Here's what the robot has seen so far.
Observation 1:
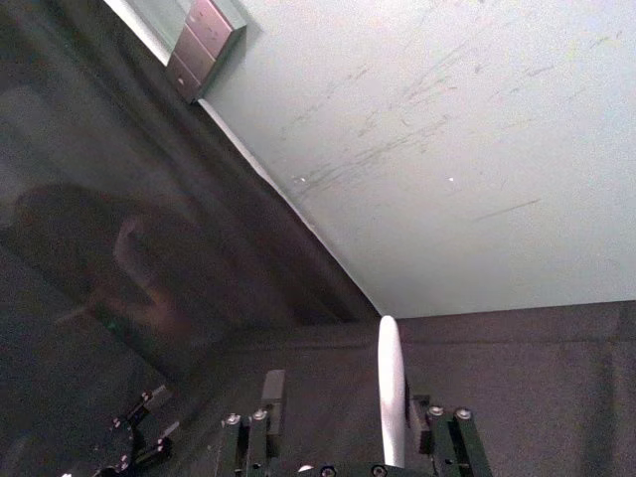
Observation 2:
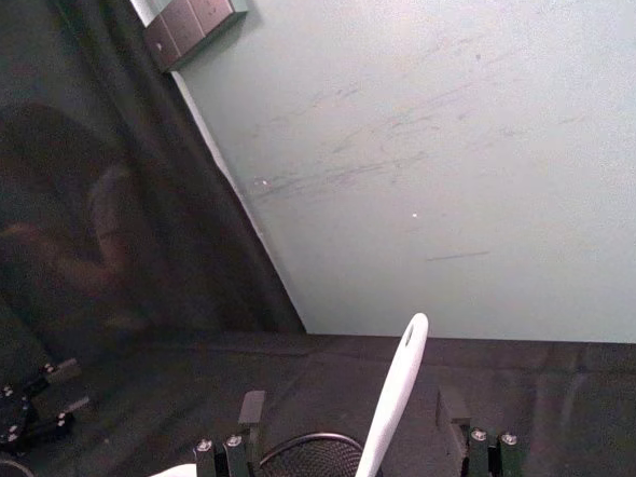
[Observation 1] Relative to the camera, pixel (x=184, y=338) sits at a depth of 36.4 inches.
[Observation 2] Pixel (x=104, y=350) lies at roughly 35.1 inches from the camera.
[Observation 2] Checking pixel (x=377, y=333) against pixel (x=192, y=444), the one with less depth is pixel (x=192, y=444).
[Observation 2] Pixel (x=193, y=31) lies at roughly 31.2 inches from the camera.
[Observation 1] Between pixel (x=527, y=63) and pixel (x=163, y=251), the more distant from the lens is pixel (x=163, y=251).
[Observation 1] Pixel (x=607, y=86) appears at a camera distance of 18.7 inches.
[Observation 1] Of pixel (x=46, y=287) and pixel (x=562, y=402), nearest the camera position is pixel (x=562, y=402).
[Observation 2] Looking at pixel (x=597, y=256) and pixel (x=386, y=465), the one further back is pixel (x=597, y=256).
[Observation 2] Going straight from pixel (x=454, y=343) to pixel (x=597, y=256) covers 13.1 inches.
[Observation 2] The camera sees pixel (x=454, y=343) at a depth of 16.9 inches.
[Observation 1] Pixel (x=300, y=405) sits 19.7 inches from the camera.
